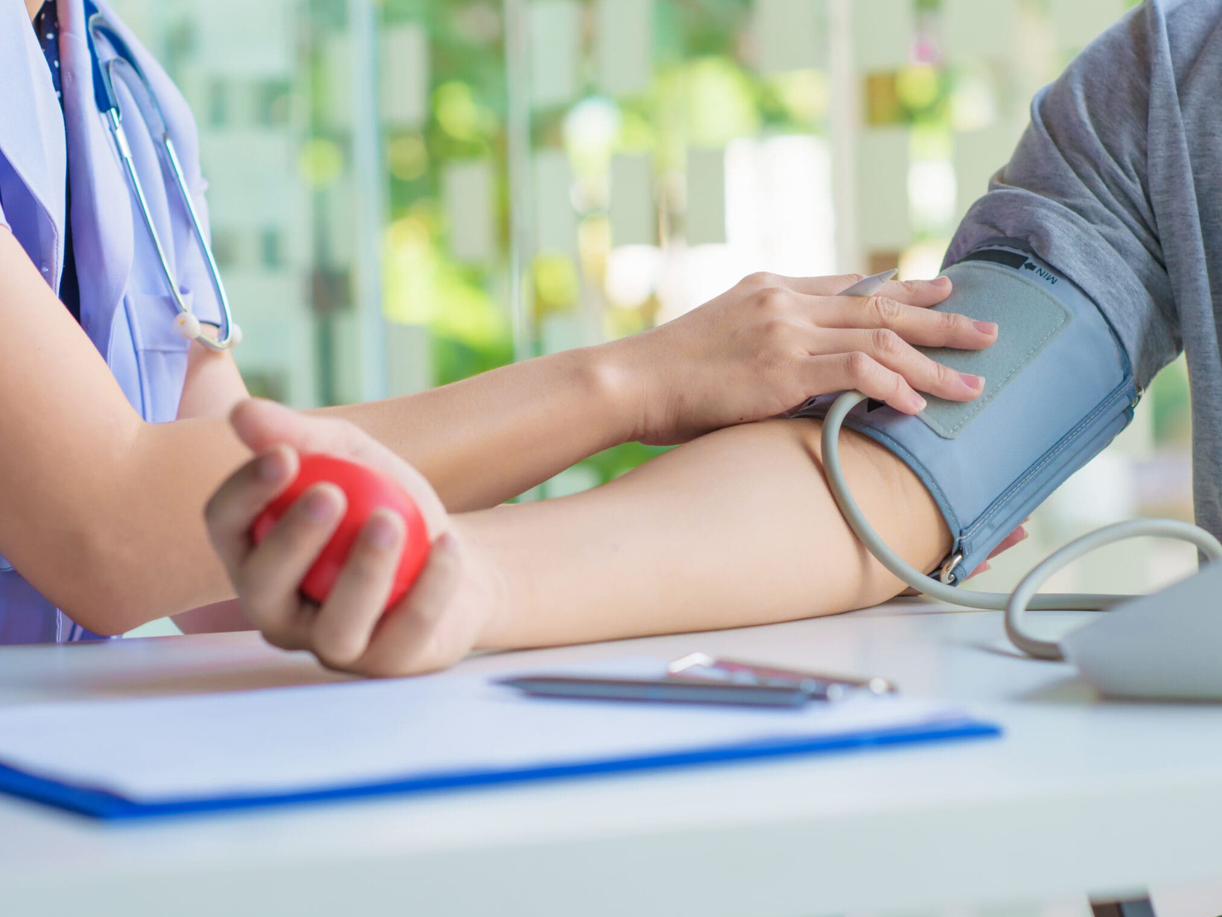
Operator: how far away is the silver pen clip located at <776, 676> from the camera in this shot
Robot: around 74.4 cm
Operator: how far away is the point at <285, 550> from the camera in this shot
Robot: around 77.2 cm
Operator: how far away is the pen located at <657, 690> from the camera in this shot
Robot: around 73.7 cm
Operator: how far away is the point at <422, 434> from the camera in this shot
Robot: around 103.5 cm
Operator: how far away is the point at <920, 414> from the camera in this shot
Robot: around 108.5 cm
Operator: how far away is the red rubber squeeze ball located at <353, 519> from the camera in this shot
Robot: around 77.7 cm
